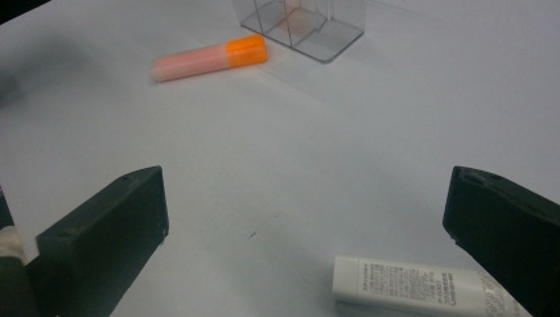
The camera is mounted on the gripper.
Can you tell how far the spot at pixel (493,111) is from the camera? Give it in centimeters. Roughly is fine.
Roughly 19 centimetres.

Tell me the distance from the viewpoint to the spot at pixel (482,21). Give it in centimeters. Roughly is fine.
Roughly 25 centimetres.

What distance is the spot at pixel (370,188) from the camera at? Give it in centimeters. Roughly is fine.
Roughly 18 centimetres.

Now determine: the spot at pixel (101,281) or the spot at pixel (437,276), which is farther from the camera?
The spot at pixel (437,276).

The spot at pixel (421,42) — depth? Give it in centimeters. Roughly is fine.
Roughly 25 centimetres.

